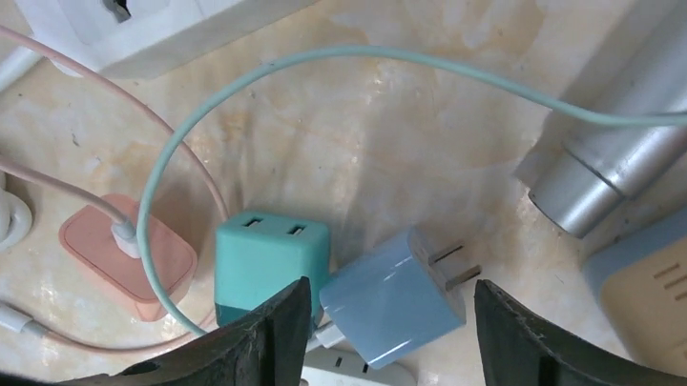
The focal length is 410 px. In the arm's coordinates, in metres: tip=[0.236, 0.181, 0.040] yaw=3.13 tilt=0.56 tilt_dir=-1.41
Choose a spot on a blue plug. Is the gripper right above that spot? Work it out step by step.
Blue plug: pixel (383, 310)
Spot straight below the gripper: (393, 286)
Gap right in the picture: about -0.004 m
Gap up in the picture: about -0.009 m
Picture right, in the arm's axes = (cos(yaw), sin(yaw)) = (cos(3.13), sin(3.13)) = (-1.000, 0.012)
Picture up, in the arm's axes = (-sin(yaw), cos(yaw)) = (-0.012, -1.000)
Move = gap right * picture right + gap up * picture up = -0.004 * (-1.000, 0.012) + (-0.009) * (-0.012, -1.000) = (0.004, 0.009) m
Target = tip + move = (0.236, 0.181) + (0.004, 0.009) = (0.240, 0.190) m
Length of the move = sqrt(0.004^2 + 0.009^2) = 0.010 m
Lined up (within 0.02 m)? 0.010 < 0.02, so yes
